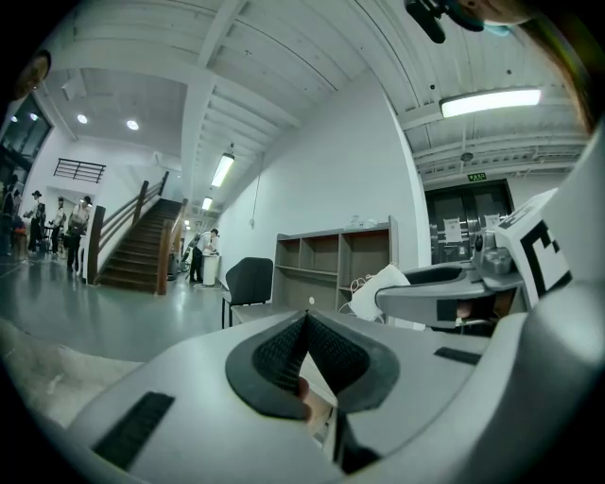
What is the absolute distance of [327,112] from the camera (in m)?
1.11

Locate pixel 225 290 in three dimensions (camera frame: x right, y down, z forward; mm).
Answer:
(-1745, 1131, 2860)

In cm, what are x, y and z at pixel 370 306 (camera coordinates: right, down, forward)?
(6.7, 6.8, 13.0)

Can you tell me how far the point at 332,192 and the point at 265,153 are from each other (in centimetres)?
181.9

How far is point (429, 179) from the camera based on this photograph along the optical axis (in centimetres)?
211.4

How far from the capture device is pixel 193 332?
3.481 ft

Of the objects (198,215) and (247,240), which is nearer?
(247,240)

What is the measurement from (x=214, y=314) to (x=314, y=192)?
1.95 meters

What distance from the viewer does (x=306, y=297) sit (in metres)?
1.00

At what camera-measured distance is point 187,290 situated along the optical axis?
2.31m

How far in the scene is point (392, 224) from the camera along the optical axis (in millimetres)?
548

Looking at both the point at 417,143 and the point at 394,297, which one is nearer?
the point at 394,297

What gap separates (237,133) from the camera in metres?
1.75

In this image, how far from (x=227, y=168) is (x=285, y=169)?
50.06 inches

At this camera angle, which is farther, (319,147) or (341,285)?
(319,147)

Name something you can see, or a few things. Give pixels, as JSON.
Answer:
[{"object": "green sign", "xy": [475, 177]}, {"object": "double doors", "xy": [463, 232]}]

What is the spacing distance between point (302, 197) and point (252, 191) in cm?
138.0

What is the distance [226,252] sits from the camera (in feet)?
9.99
